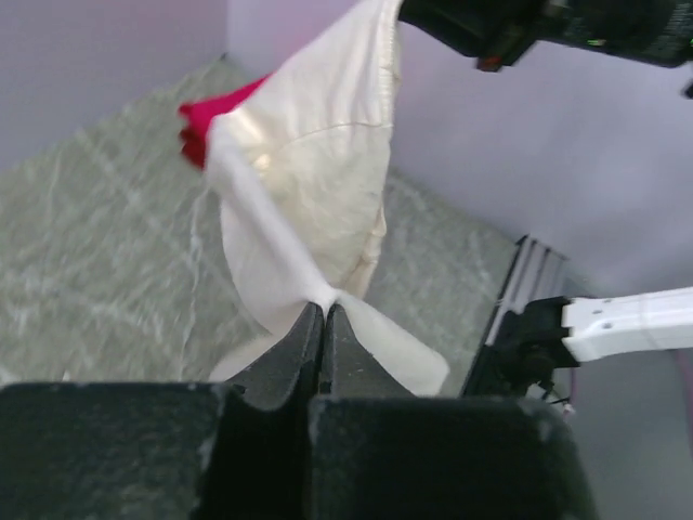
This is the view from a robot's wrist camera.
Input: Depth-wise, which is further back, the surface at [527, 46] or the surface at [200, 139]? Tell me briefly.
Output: I'd go with the surface at [200, 139].
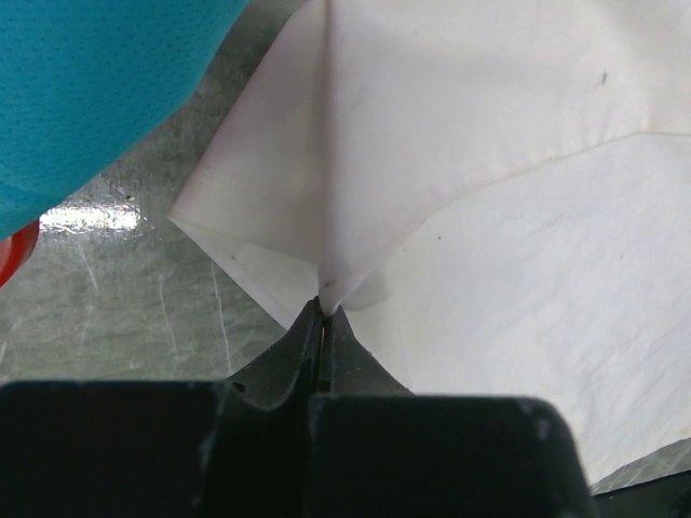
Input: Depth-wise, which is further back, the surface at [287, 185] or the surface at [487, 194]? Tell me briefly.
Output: I'd go with the surface at [487, 194].
